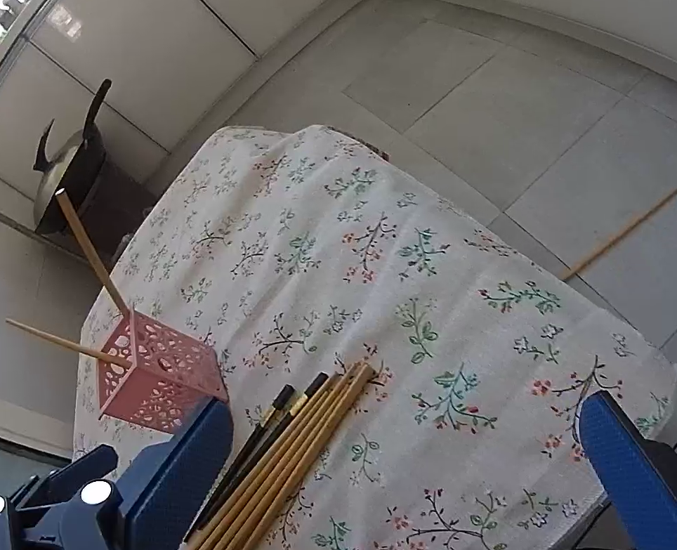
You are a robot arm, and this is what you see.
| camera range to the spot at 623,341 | 21.5 cm |
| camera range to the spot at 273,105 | 119.2 cm |
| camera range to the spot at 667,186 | 44.5 cm |
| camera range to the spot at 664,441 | 34.2 cm |
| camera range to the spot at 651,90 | 51.0 cm |
